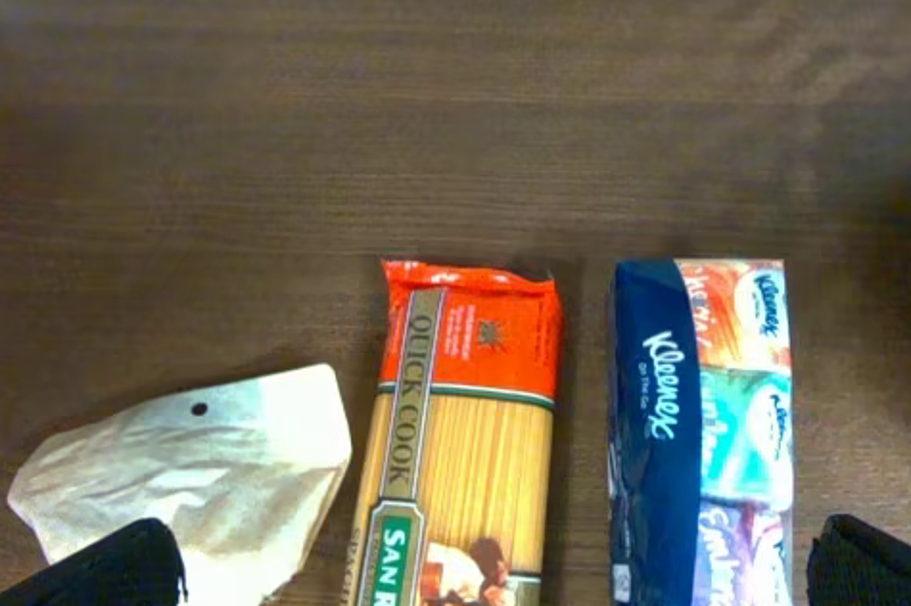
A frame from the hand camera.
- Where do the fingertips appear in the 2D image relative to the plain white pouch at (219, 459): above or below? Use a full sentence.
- The fingertips appear below the plain white pouch at (219, 459) in the 2D image.
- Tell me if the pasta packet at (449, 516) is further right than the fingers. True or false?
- false
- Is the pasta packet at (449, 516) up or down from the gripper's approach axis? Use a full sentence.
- For pointing at the pasta packet at (449, 516), the required vertical shift in gripper coordinates is down.
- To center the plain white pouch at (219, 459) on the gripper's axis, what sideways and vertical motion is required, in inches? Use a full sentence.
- Aligning the claw with the plain white pouch at (219, 459) in the end effector's frame takes 5.3 inches to the left and 4.2 inches down.
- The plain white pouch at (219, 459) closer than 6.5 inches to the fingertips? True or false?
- false
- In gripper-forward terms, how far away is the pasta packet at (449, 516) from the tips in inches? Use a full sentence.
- The remaining forward travel before the fingers are even with the pasta packet at (449, 516) is 5.2 inches.
